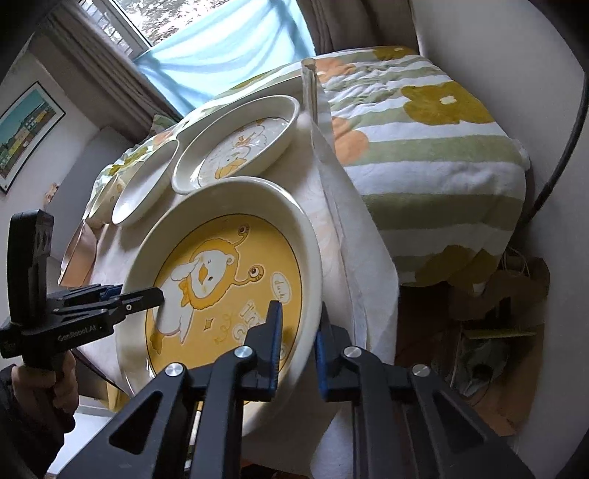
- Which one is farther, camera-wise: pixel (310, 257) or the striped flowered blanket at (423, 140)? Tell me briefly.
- I think the striped flowered blanket at (423, 140).
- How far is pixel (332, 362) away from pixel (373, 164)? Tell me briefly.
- Around 0.431 metres, point to point.
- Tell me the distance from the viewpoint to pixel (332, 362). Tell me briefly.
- The camera is 0.075 metres from pixel (332, 362).
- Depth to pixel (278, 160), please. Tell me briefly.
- Around 0.213 metres.
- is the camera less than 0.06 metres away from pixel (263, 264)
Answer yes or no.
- No.
